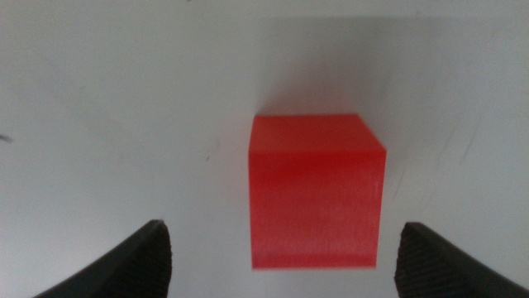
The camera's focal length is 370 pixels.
distance camera the red cube at (316,190)
Round it.
Maybe 0.13 m.

How wide is the red cube at (316,190) where the fingers would close on it? Round it.
roughly 0.05 m

